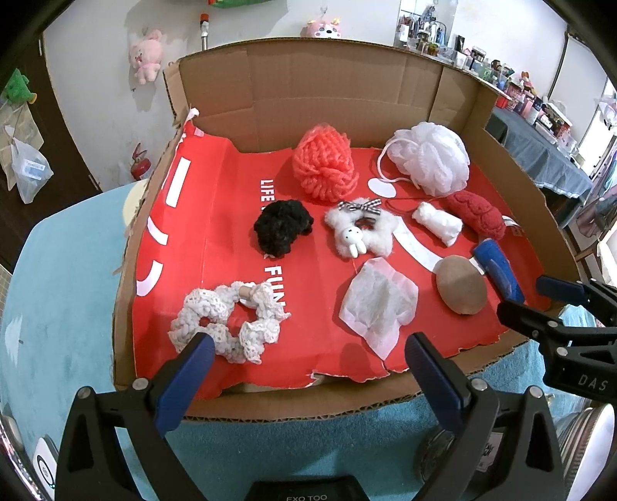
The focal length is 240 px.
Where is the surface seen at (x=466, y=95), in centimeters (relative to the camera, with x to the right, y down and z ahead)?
(19.6, -21.5, 18.7)

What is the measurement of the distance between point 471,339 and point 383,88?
259 mm

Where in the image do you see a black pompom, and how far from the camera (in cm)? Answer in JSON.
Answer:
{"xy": [283, 227], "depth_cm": 16.4}

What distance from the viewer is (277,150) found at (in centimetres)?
25.4

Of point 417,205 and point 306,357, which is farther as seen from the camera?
point 417,205

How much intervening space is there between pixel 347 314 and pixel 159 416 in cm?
12.1

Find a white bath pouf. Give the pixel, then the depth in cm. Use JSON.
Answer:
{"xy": [432, 155], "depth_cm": 19.5}

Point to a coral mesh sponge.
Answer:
[326, 163]

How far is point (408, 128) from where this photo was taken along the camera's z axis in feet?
0.784

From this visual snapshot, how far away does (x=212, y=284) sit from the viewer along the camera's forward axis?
156 millimetres

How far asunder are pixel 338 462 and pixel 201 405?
9.2 cm

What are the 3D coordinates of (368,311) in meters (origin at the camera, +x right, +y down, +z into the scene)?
(0.038, 0.028, 0.148)

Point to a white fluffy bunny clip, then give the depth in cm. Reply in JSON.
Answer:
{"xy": [358, 231], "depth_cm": 16.9}

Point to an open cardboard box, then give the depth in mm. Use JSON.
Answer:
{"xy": [385, 88], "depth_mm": 193}

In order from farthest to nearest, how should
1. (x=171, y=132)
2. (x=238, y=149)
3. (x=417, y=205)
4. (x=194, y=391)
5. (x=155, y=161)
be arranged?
1. (x=155, y=161)
2. (x=171, y=132)
3. (x=238, y=149)
4. (x=417, y=205)
5. (x=194, y=391)

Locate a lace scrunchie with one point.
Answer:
[227, 319]

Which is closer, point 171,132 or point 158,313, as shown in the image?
point 158,313

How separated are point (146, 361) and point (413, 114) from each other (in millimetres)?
337

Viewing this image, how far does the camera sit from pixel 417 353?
93 millimetres

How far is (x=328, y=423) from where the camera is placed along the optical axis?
0.415 feet

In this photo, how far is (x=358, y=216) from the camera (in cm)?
18.7

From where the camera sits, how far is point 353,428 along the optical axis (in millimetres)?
125

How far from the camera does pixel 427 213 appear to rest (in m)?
0.190
